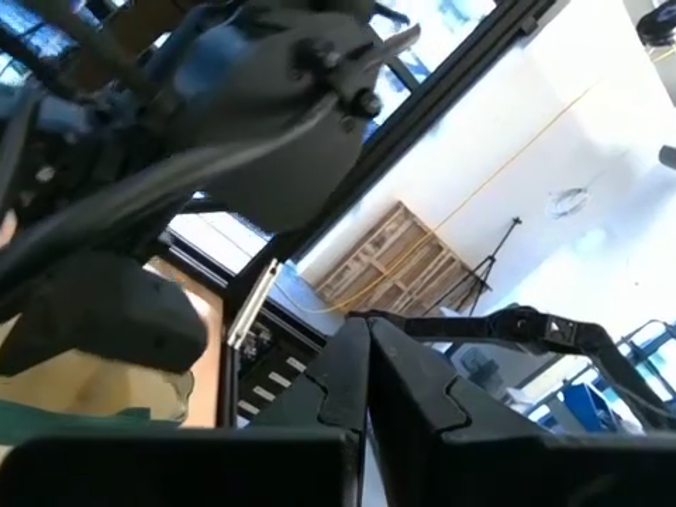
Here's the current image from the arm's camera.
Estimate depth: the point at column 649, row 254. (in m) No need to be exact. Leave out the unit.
3.2
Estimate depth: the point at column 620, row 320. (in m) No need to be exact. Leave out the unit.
3.3
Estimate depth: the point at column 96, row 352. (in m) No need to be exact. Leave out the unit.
0.2
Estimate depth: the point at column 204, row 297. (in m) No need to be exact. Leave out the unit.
0.7
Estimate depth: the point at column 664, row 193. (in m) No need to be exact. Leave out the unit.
3.1
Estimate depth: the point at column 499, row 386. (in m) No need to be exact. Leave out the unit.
2.9
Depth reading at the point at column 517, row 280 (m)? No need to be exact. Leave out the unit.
3.4
